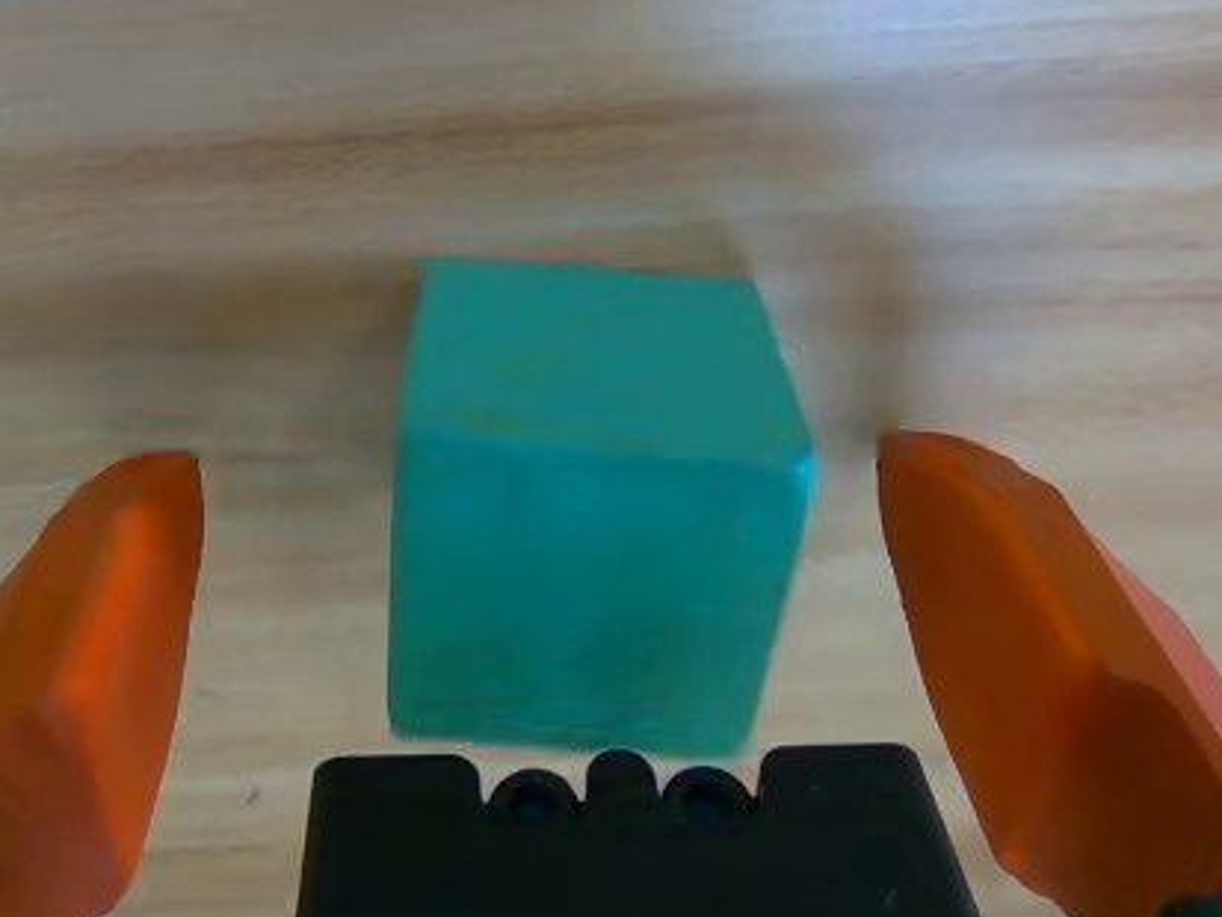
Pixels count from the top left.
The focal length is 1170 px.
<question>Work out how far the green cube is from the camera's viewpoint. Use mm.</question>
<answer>109</answer>
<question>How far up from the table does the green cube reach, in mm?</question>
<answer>41</answer>
